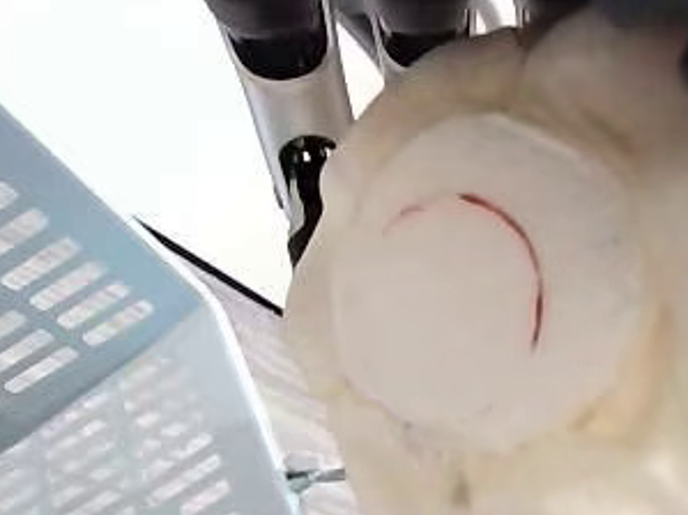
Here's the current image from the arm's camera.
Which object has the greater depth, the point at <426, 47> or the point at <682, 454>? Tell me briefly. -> I'd go with the point at <426, 47>.
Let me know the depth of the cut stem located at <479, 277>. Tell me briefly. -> That's 3.1 in.
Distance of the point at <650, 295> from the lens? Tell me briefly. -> About 2.6 in.
